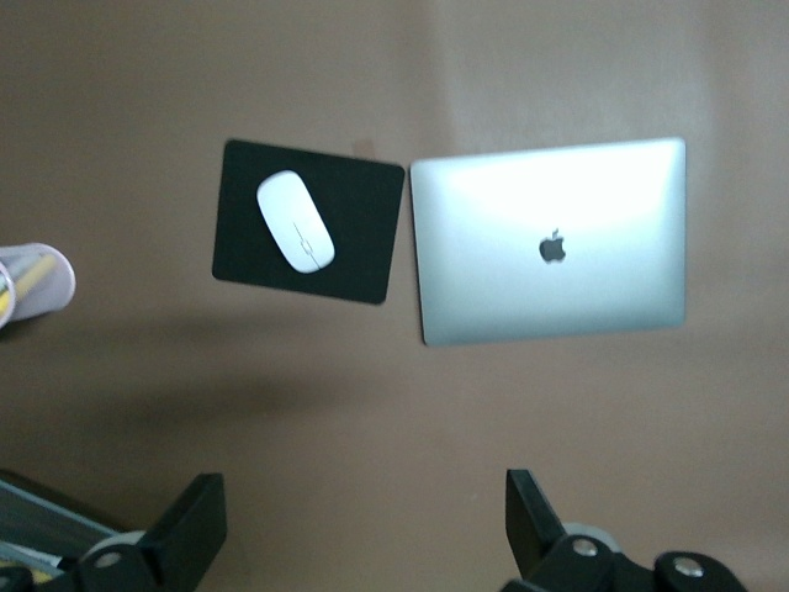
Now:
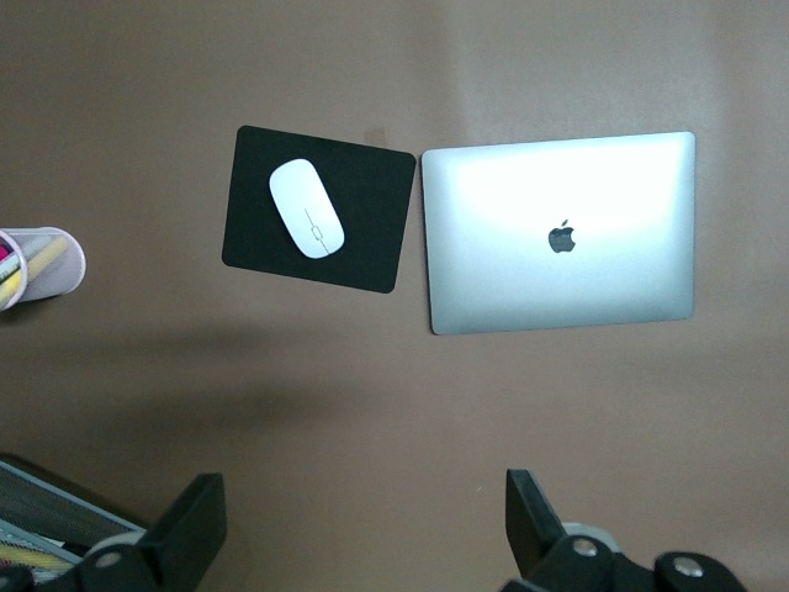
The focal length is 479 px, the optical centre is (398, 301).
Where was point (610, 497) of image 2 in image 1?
[604, 502]
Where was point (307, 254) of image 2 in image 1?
[297, 268]
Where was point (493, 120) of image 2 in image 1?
[482, 129]
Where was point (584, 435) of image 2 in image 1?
[578, 442]
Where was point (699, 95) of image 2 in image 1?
[690, 101]
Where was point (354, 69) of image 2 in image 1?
[340, 80]
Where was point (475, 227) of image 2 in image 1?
[465, 238]
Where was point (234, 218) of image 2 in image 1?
[223, 233]
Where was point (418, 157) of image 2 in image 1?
[407, 168]
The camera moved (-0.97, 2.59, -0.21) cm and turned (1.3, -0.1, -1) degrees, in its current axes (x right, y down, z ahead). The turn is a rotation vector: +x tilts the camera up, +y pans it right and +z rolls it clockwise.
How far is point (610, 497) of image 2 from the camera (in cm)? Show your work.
Same point in image 1: (604, 502)
Lens distortion: small
Without the rotation = (604, 502) rotated by (-1.3, 0.1, 1) degrees = (603, 519)
Disparity in y = 519 - 497 = 22 px
Pixels from centre = 519 - 301 = 218 px
Depth = (focal length * move down - pixels from centre * move ahead) / disparity = (479 * 2.59 - 218 * (-0.21)) / 22 = (1240.61 - (-45.78)) / 22 = 1286.39 / 22 = 58.5 cm
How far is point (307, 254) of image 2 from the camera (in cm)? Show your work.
Same point in image 1: (297, 268)
Lens distortion: small
Without the rotation = (297, 268) rotated by (-1.3, 0.1, 1) degrees = (299, 277)
Disparity in y = 277 - 254 = 23 px
Pixels from centre = 277 - 301 = -24 px
Depth = (focal length * move down - pixels from centre * move ahead) / disparity = (479 * 2.59 - (-24) * (-0.21)) / 23 = (1240.61 - 5.04) / 23 = 1235.57 / 23 = 53.7 cm
